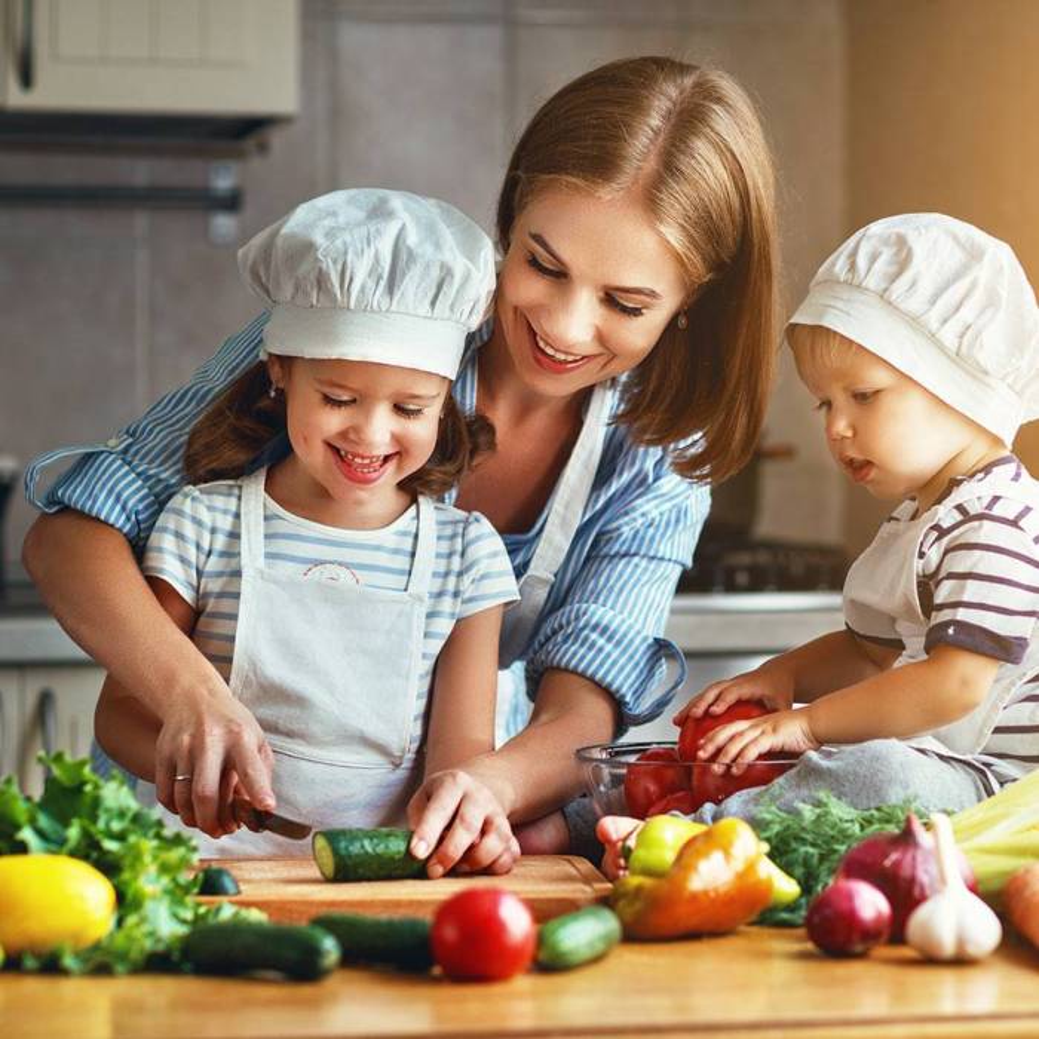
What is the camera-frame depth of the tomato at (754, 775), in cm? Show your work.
Edges: (686, 791), (794, 757)
True span across the line of sight: about 8.2 cm
Span in the image = sqrt((794 - 686)^2 + (791 - 757)^2) = 113 px
Focal length: about 2620 px
Distance from the camera = focal length * true span / span in the image = 2620 * 8.2 / 113 = 190.1 cm
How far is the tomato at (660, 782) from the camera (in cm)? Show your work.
Edges: (655, 746), (655, 814)
True span across the line of sight: about 5.0 cm
Span in the image = 814 - 746 = 68 px
Distance from the camera = focal length * true span / span in the image = 2620 * 5.0 / 68 = 192.6 cm
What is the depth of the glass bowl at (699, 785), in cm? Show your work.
Edges: (586, 774), (796, 761)
True span across the line of sight: about 15.3 cm
Span in the image = sqrt((796 - 586)^2 + (774 - 761)^2) = 210 px
Distance from the camera = focal length * true span / span in the image = 2620 * 15.3 / 210 = 190.9 cm
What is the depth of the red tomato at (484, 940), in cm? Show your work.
Edges: (430, 935), (537, 935)
True span across the line of sight: about 6.3 cm
Span in the image = 537 - 430 = 107 px
Distance from the camera = focal length * true span / span in the image = 2620 * 6.3 / 107 = 154.3 cm
